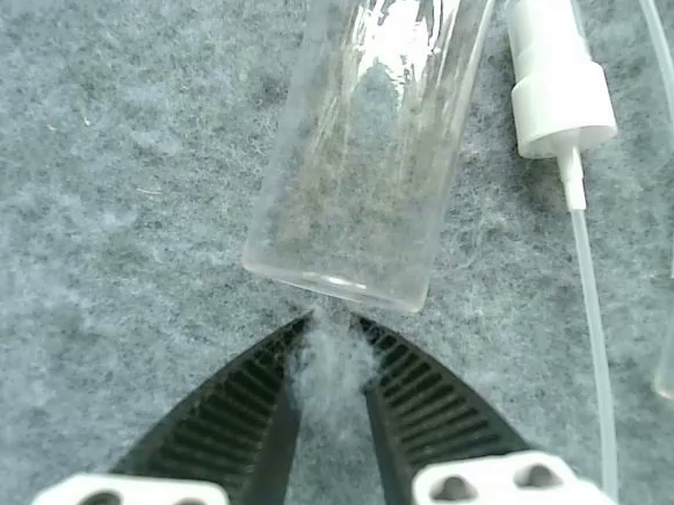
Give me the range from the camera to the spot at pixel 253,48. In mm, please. The depth is 144mm.
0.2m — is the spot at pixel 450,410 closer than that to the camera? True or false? true
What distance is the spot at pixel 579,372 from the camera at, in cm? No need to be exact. That's 13cm.
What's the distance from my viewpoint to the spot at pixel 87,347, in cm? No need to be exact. Approximately 14cm.
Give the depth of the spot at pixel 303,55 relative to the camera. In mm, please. 143mm from the camera.
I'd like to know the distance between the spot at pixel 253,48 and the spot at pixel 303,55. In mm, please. Just about 14mm.
